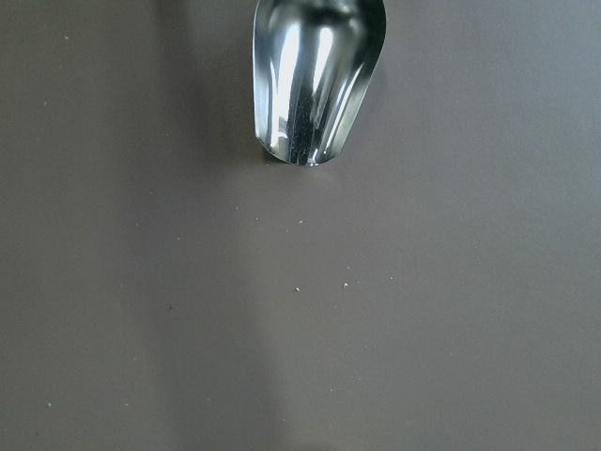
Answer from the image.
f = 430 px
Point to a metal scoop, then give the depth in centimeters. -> [315, 75], 33.0 centimetres
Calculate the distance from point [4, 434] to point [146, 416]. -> 12.3 centimetres
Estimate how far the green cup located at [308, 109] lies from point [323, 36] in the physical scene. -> I can't find the green cup in this picture.
